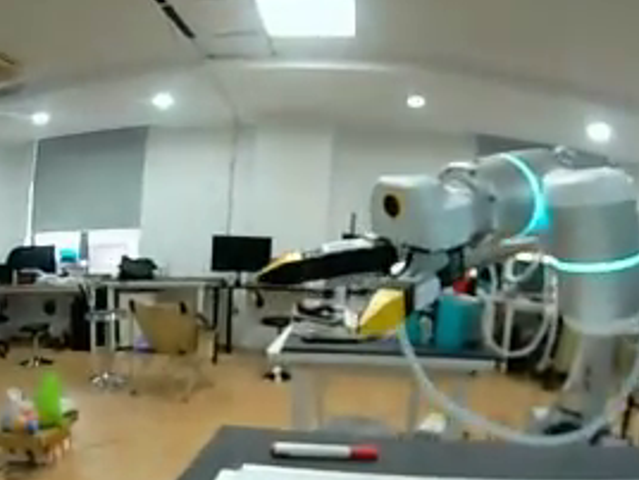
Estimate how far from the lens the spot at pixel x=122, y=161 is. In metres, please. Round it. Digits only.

5.36

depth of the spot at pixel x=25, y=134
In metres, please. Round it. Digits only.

5.10

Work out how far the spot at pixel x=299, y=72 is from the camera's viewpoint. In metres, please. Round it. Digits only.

4.07

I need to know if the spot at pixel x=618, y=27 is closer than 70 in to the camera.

No

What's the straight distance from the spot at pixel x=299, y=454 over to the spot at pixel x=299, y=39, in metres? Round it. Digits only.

3.43

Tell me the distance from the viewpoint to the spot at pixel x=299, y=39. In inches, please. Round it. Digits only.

140

